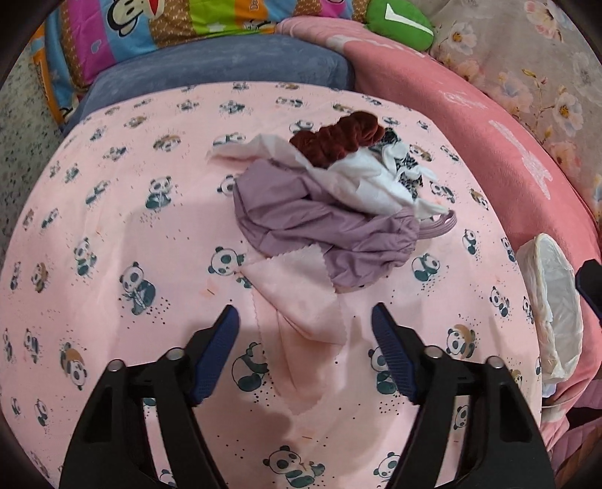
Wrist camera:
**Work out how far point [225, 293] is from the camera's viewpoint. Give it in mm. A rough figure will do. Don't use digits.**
One hundred thirty-four millimetres.

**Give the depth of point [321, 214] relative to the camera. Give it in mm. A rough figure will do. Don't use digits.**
One hundred thirty-six millimetres.

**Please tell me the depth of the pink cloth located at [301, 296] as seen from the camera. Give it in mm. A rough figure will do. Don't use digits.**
One hundred thirty-seven millimetres.

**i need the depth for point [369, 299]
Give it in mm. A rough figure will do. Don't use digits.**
One hundred forty-eight millimetres.

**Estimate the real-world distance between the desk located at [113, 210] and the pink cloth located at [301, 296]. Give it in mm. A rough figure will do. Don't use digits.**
One hundred seventy-three millimetres.

